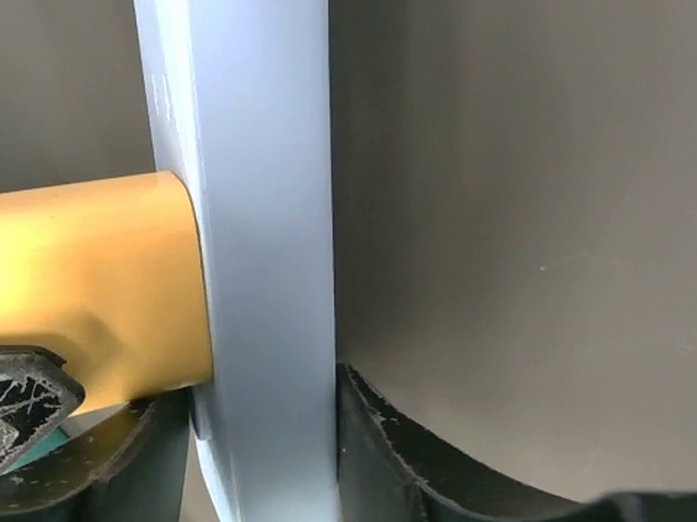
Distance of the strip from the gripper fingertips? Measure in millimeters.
68 mm
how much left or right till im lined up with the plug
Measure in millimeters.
left 33 mm
